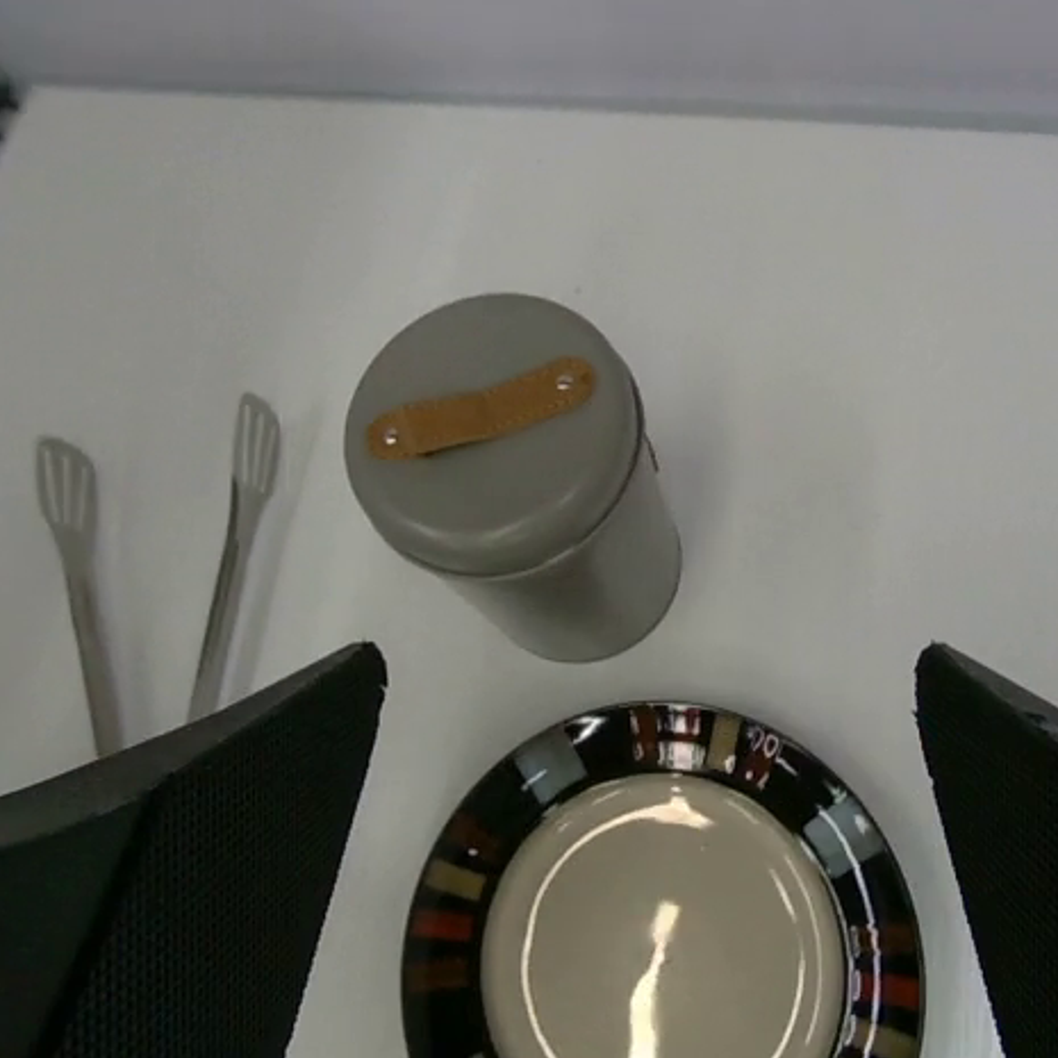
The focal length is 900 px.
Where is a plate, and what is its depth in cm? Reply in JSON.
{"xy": [656, 897], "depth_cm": 40.2}
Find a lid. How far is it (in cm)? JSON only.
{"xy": [506, 503], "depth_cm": 30.1}
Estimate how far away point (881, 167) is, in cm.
54.1
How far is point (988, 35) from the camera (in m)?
0.507
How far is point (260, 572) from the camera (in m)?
0.499
